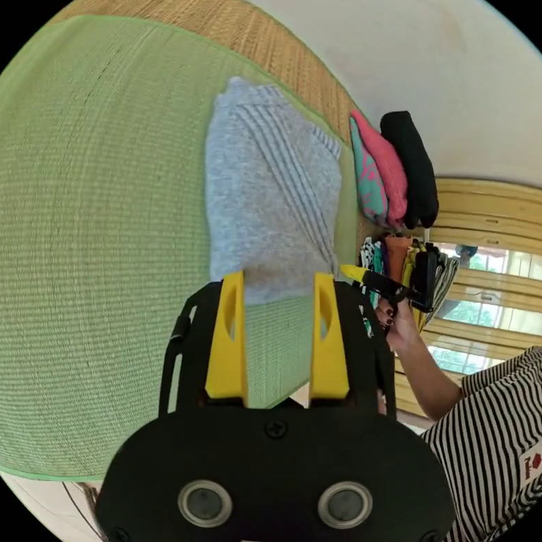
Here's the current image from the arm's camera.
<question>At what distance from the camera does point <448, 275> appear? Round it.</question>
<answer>about 69 centimeters</answer>
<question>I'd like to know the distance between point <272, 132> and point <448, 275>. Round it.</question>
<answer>about 98 centimeters</answer>
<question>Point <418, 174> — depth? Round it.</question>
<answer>about 44 centimeters</answer>
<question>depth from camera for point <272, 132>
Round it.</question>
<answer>about 22 centimeters</answer>
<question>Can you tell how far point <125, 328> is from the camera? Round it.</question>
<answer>about 15 centimeters</answer>
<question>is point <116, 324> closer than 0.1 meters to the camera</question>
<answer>no</answer>
